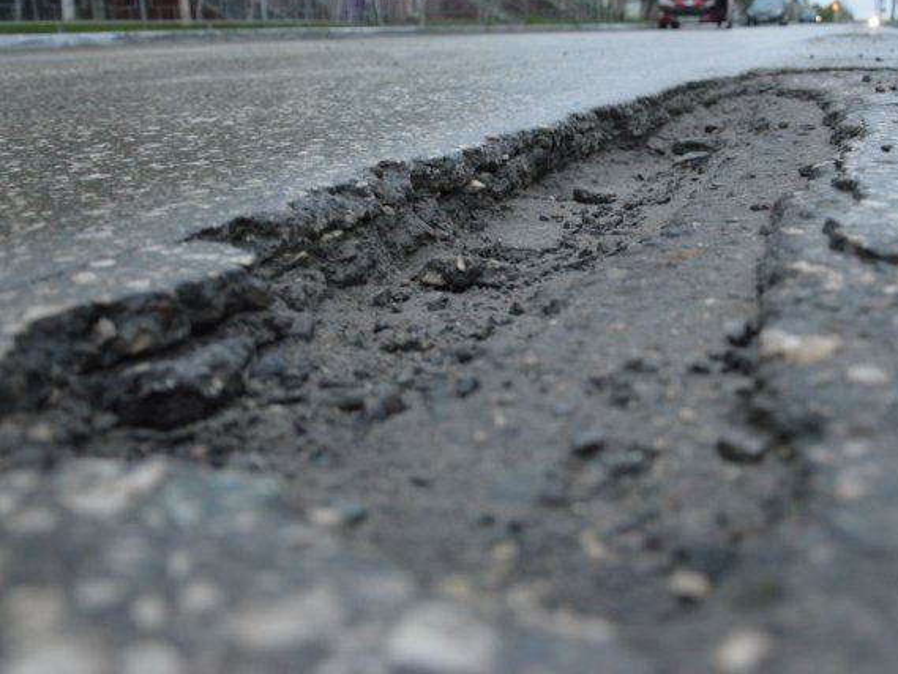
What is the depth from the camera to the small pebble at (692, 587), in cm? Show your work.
Edges: (668, 585), (710, 585)
Real span across the line of sight ≈ 3.9 cm
Apparent span = 710 − 668 = 42 px
Focal length ≈ 900 px
Distance = focal length × real span / apparent span = 900 × 3.9 / 42 = 83.6 cm
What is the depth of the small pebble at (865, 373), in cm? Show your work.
Edges: (846, 370), (889, 379)
Real span across the line of sight ≈ 5.2 cm
Apparent span = √((889 − 846)² + (379 − 370)²) = 44 px
Distance = focal length × real span / apparent span = 900 × 5.2 / 44 = 106.4 cm
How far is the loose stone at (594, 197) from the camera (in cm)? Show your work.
Edges: (572, 193), (615, 201)
Real span across the line of sight ≈ 13.8 cm
Apparent span = √((615 − 572)² + (201 − 193)²) = 44 px
Distance = focal length × real span / apparent span = 900 × 13.8 / 44 = 282.3 cm
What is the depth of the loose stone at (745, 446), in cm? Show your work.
Edges: (715, 441), (766, 452)
Real span across the line of sight ≈ 5.9 cm
Apparent span = √((766 − 715)² + (452 − 441)²) = 52 px
Distance = focal length × real span / apparent span = 900 × 5.9 / 52 = 102.1 cm
